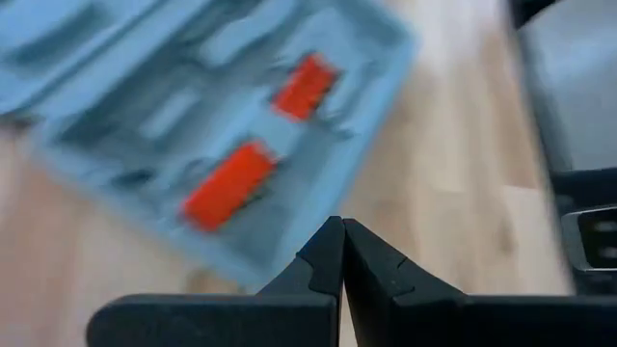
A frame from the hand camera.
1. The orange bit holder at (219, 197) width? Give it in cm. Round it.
Roughly 2 cm.
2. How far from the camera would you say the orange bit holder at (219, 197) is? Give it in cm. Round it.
Roughly 16 cm.
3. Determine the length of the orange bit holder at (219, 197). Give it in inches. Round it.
Roughly 2 in.
